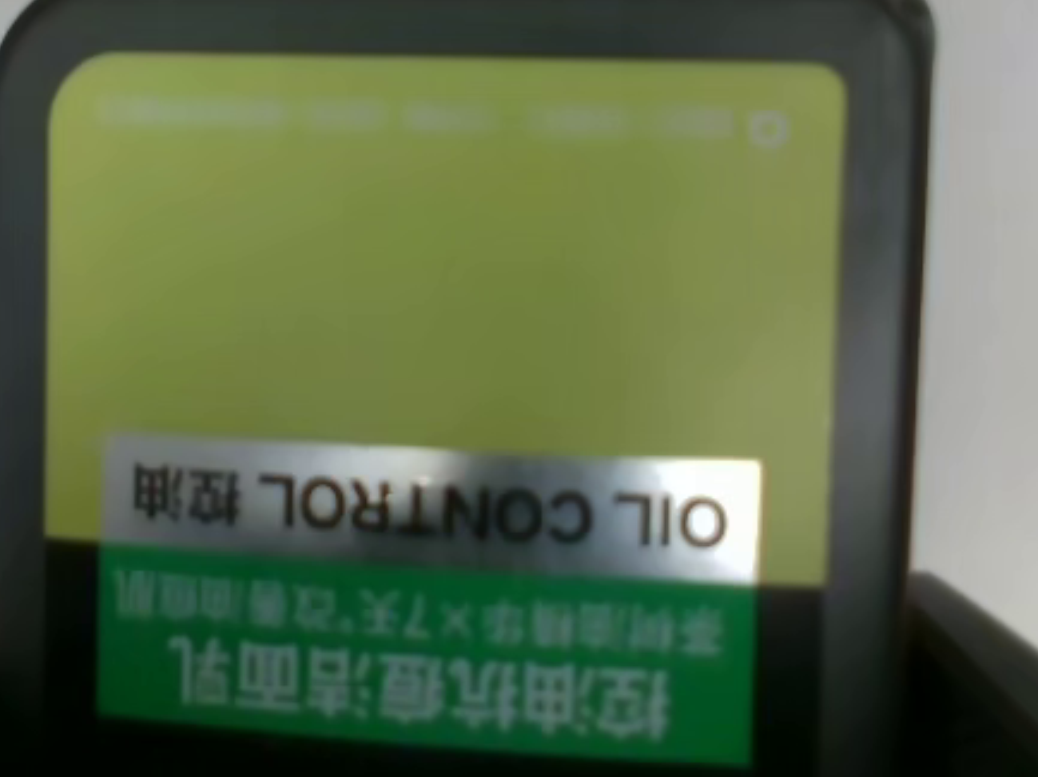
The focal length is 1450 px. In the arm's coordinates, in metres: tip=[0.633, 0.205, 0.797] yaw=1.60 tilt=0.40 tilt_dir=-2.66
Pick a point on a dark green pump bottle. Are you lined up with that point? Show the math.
Dark green pump bottle: pixel (437, 384)
Spot straight below the gripper: (440, 624)
Gap right in the picture ≈ 0.005 m
Gap up in the picture ≈ 0.024 m
Picture right, in the arm's axes = (cos(yaw), sin(yaw)) = (cos(1.60), sin(1.60)) = (-0.029, 1.000)
Picture up, in the arm's axes = (-sin(yaw), cos(yaw)) = (-1.000, -0.029)
Move = gap right * picture right + gap up * picture up = 0.005 * (-0.029, 1.000) + 0.024 * (-1.000, -0.029) = (-0.024, 0.004) m
Goal = tip + move = (0.633, 0.205) + (-0.024, 0.004) = (0.609, 0.209) m
Length of the move = sqrt((-0.024)^2 + 0.004^2) = 0.024 m
Lined up (within 0.02 m)? 0.024 >= 0.02, so no
